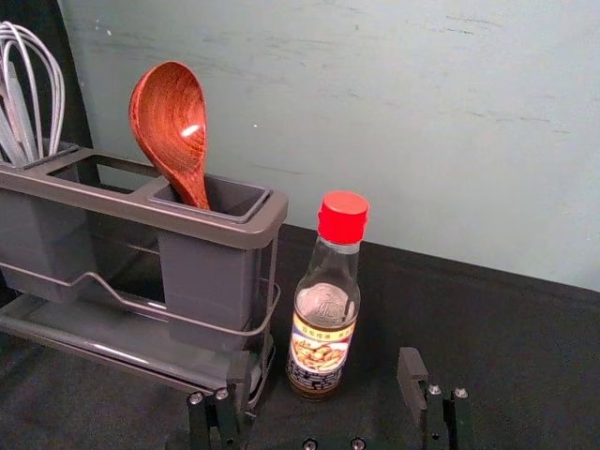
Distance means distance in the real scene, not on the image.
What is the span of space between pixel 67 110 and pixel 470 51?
2.678 feet

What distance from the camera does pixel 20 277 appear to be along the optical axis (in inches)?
11.15

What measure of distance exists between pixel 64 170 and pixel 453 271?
432 millimetres

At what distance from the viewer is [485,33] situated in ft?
2.010

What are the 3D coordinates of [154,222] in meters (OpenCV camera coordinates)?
(-0.083, -0.002, 0.212)

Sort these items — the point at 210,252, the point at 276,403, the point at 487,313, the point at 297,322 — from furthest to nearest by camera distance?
the point at 487,313 → the point at 276,403 → the point at 297,322 → the point at 210,252

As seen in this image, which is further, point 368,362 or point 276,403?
point 368,362

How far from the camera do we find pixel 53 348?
30.0cm

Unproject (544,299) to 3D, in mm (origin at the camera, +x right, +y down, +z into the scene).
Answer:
(290, 87, 434)

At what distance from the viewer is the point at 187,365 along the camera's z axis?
0.297 m

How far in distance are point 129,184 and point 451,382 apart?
865mm

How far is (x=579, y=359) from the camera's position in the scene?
1.188 ft

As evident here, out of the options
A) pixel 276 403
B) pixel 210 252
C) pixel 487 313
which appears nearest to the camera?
pixel 210 252

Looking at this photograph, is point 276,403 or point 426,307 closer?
point 276,403

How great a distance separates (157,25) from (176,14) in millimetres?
48

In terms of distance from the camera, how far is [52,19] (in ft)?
2.355

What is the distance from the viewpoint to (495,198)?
0.747 m

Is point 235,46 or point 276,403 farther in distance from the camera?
point 235,46

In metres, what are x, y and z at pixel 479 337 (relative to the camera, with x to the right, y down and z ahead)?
(0.184, 0.114, 0.374)

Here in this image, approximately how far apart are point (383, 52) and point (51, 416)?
686 millimetres

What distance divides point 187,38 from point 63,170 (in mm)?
592

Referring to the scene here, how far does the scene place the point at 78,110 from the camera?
810 millimetres

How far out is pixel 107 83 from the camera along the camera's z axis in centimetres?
81.0
